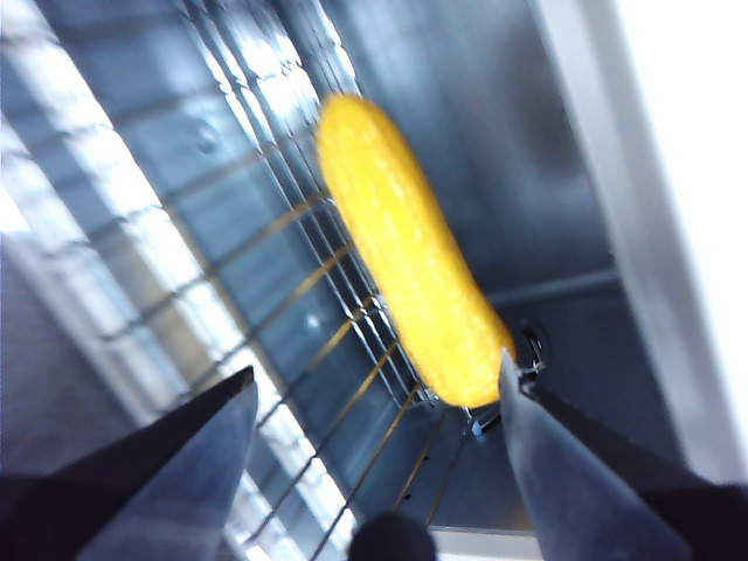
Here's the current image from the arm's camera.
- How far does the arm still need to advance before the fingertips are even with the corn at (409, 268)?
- 7.3cm.
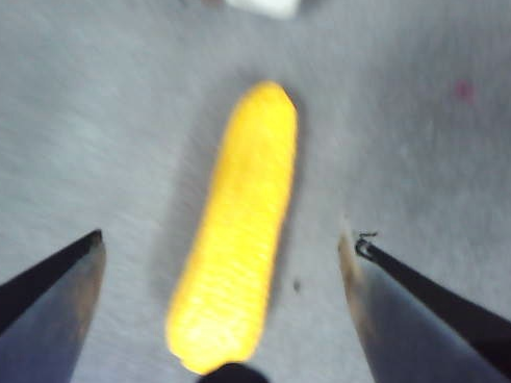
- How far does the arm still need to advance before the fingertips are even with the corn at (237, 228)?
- 6.5cm.
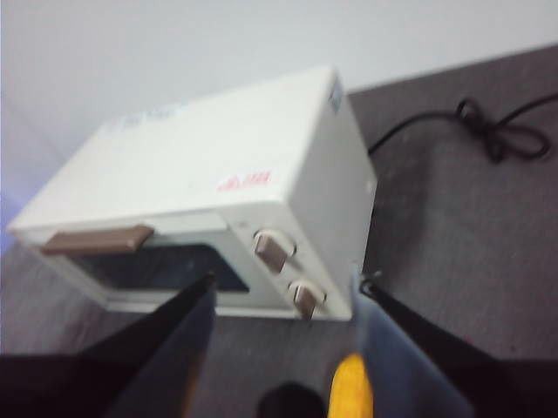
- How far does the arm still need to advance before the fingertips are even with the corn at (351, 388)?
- 14.5cm.
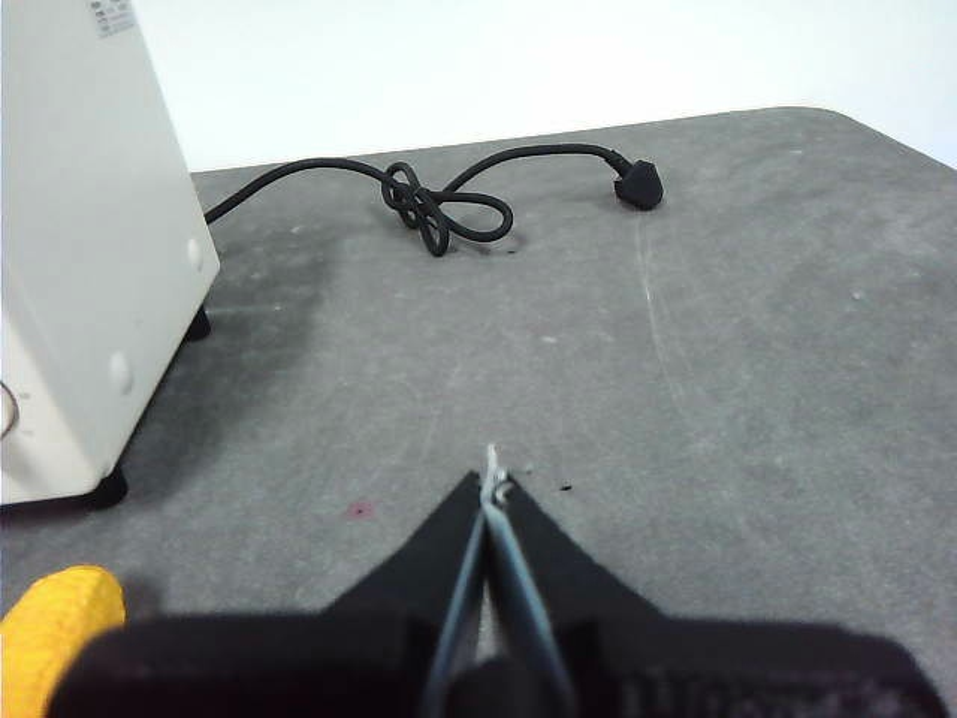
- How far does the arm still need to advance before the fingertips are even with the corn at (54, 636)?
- 5.1cm.
